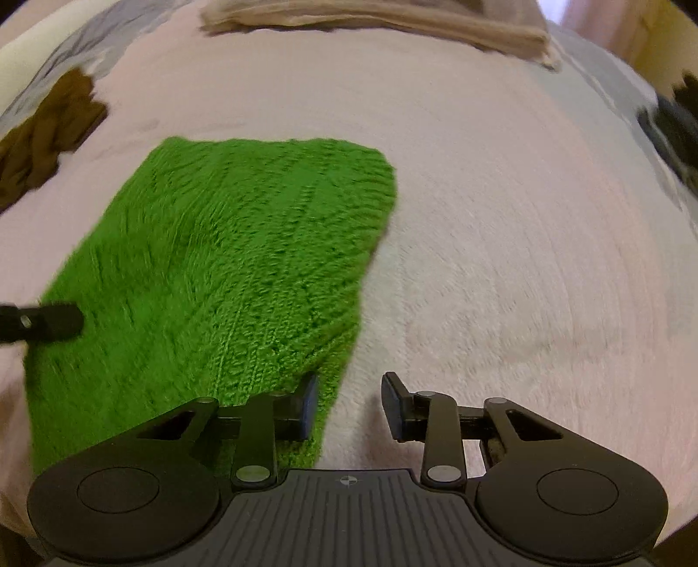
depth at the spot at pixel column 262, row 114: 272 millimeters
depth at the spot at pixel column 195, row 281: 158 millimeters
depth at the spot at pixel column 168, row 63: 354 millimeters
